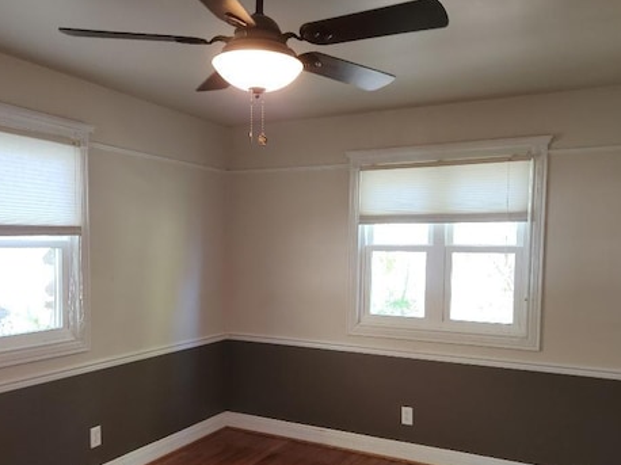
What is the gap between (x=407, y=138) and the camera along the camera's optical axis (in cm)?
398

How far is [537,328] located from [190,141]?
2.86m

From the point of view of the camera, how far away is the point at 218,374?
14.9 ft

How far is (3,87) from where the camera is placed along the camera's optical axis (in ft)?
9.71

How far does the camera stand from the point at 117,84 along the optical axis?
137 inches

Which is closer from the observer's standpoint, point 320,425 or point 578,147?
point 578,147

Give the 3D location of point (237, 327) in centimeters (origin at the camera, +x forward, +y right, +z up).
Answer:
(462, -62, -82)

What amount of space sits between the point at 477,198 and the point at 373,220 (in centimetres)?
77

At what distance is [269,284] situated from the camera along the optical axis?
449cm

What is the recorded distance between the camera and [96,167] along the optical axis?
3.48 m

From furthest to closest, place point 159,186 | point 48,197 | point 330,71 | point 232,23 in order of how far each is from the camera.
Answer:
point 159,186
point 48,197
point 330,71
point 232,23

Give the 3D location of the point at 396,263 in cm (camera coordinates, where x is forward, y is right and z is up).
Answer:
(403, 64, -24)

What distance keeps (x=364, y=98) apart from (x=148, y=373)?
2.45 meters

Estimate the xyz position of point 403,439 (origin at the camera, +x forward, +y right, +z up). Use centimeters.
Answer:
(391, 68, -153)

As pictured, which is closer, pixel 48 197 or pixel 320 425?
pixel 48 197

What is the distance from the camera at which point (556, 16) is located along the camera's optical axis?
7.81 feet

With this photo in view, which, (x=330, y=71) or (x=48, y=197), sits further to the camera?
(x=48, y=197)

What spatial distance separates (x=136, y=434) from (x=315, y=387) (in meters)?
1.38

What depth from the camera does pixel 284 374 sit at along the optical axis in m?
4.39

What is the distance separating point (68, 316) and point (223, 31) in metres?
1.95

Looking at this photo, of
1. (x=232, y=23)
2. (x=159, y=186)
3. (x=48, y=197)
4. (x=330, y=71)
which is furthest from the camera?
(x=159, y=186)

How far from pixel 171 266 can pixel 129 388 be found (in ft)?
3.06

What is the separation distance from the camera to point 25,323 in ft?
10.2
